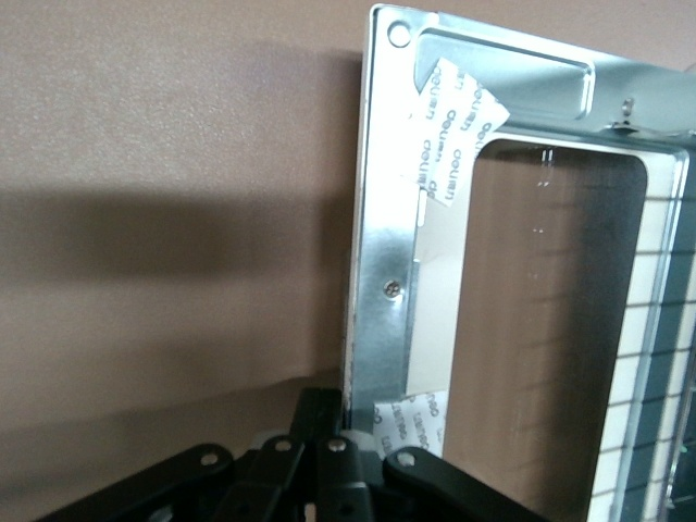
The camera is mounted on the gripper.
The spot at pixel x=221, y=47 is 0.0 inches above the work surface.
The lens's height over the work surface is 6.0 inches.
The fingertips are 0.7 inches off the work surface.
